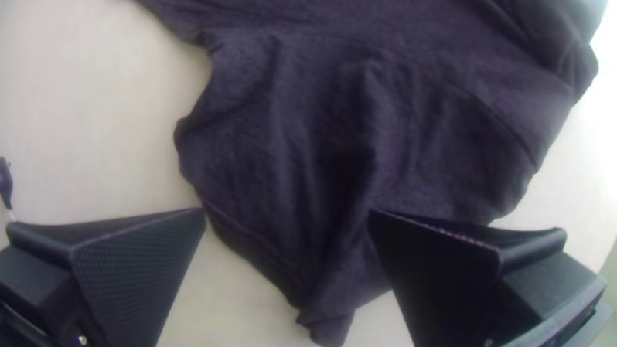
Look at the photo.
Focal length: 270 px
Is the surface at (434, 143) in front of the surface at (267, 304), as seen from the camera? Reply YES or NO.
YES
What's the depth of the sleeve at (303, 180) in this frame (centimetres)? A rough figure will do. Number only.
13
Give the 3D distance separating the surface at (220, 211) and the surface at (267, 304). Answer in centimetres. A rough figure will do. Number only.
7
